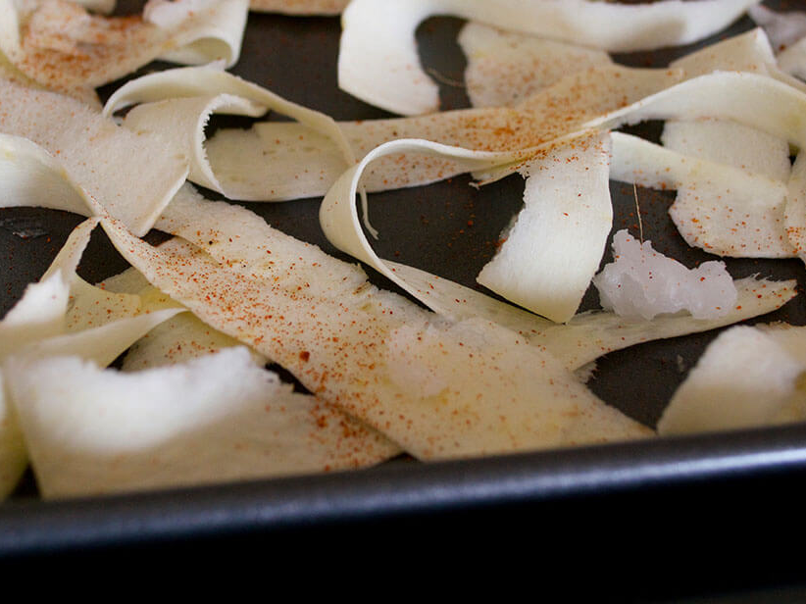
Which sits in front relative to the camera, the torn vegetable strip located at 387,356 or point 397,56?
torn vegetable strip located at 387,356
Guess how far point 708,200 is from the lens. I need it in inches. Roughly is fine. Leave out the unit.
12
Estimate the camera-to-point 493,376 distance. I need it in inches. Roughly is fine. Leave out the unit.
11
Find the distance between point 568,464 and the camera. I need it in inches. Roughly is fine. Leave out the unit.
9
